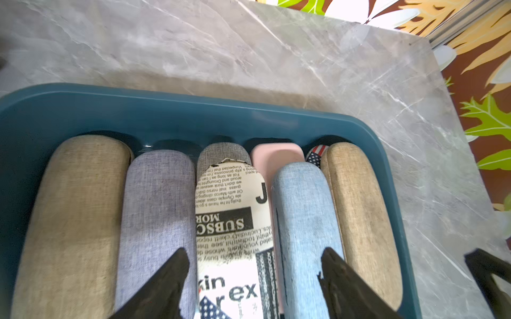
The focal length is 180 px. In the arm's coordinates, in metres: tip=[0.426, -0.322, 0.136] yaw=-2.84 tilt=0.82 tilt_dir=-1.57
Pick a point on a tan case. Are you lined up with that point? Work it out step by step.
Tan case: pixel (362, 215)
Spot straight below the gripper: (237, 247)
Error right in the image ≈ 0.126 m
Error up in the image ≈ 0.021 m
Image right, in the arm's axes = (cos(yaw), sin(yaw)) = (cos(-2.84), sin(-2.84)) = (-0.955, -0.297)
Image up, in the arm's axes = (-sin(yaw), cos(yaw)) = (0.297, -0.955)
Move = error right · image right + error up · image up = 0.126 · (-0.955, -0.297) + 0.021 · (0.297, -0.955) = (-0.114, -0.057) m
Goal = tip + move = (0.426, -0.322) + (-0.114, -0.057) = (0.312, -0.379) m
Distance to move = √((-0.114)² + (-0.057)²) = 0.127 m
Lined up (within 0.02 m)? 0.127 ≥ 0.02, so no
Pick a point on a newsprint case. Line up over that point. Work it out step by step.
Newsprint case: pixel (232, 221)
Spot straight below the gripper: (237, 247)
Error right in the image ≈ -0.004 m
Error up in the image ≈ 0.017 m
Image right, in the arm's axes = (cos(yaw), sin(yaw)) = (cos(-2.84), sin(-2.84)) = (-0.955, -0.297)
Image up, in the arm's axes = (-sin(yaw), cos(yaw)) = (0.297, -0.955)
Move = error right · image right + error up · image up = -0.004 · (-0.955, -0.297) + 0.017 · (0.297, -0.955) = (0.009, -0.015) m
Goal = tip + move = (0.426, -0.322) + (0.009, -0.015) = (0.435, -0.337) m
Distance to move = √(0.009² + (-0.015)²) = 0.017 m
Lined up already (within 0.02 m)? 0.017 < 0.02, so yes
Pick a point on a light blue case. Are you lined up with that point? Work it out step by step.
Light blue case: pixel (304, 221)
Spot straight below the gripper: (237, 247)
Error right in the image ≈ 0.064 m
Error up in the image ≈ 0.017 m
Image right, in the arm's axes = (cos(yaw), sin(yaw)) = (cos(-2.84), sin(-2.84)) = (-0.955, -0.297)
Image up, in the arm's axes = (-sin(yaw), cos(yaw)) = (0.297, -0.955)
Move = error right · image right + error up · image up = 0.064 · (-0.955, -0.297) + 0.017 · (0.297, -0.955) = (-0.056, -0.035) m
Goal = tip + move = (0.426, -0.322) + (-0.056, -0.035) = (0.370, -0.357) m
Distance to move = √((-0.056)² + (-0.035)²) = 0.066 m
Lined up (within 0.02 m)? 0.066 ≥ 0.02, so no
